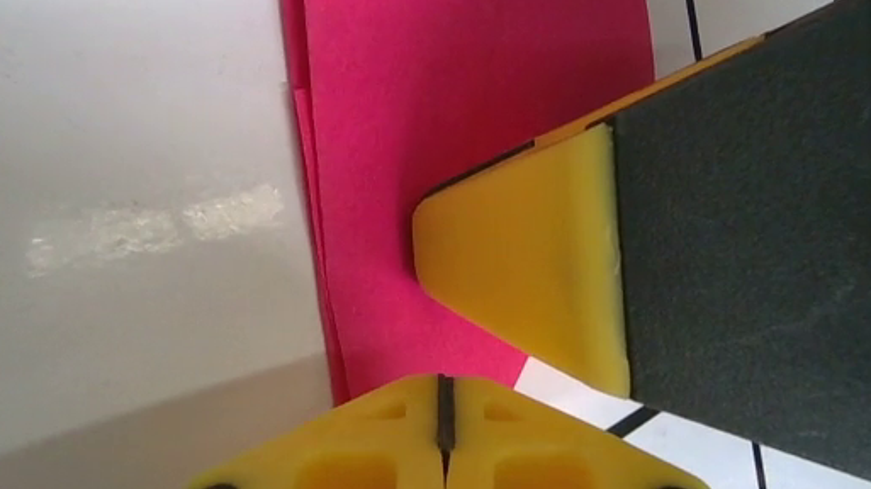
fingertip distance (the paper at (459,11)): 7.0 cm
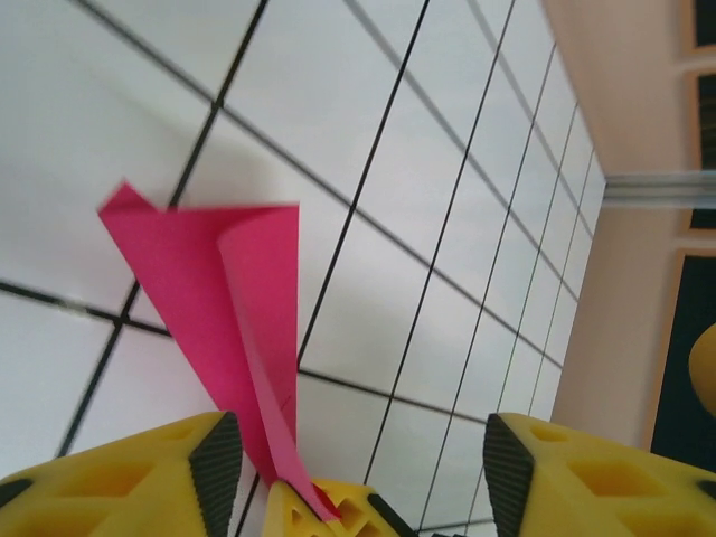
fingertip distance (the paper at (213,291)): 12.4 cm
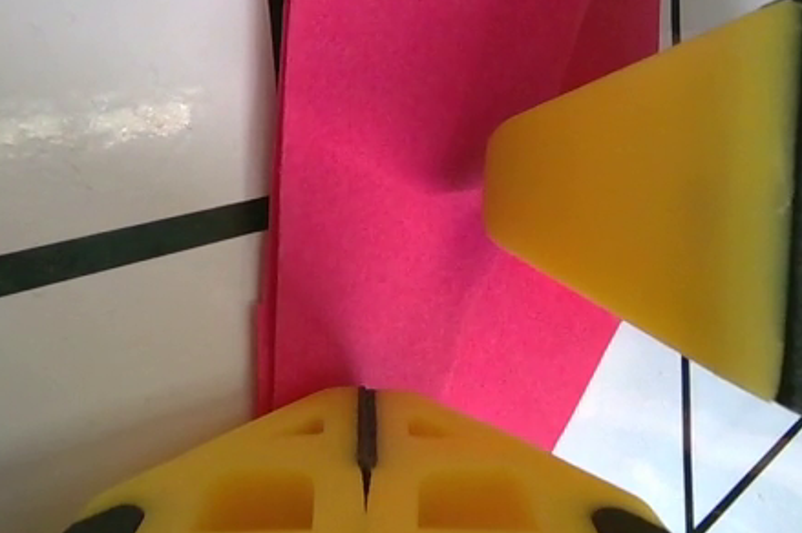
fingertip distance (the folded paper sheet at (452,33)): 5.4 cm
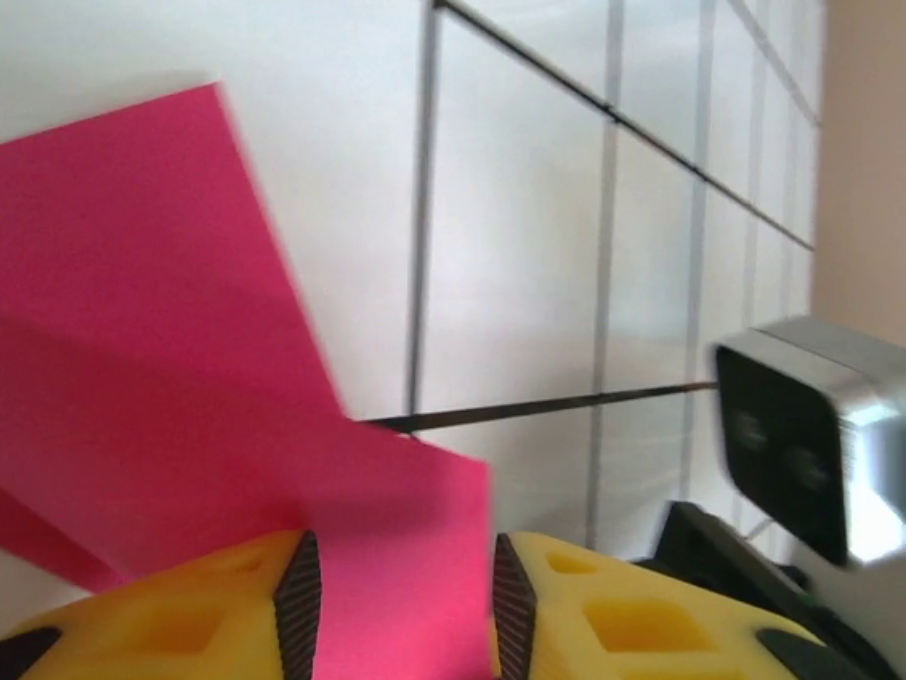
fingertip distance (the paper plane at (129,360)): 5.2 cm
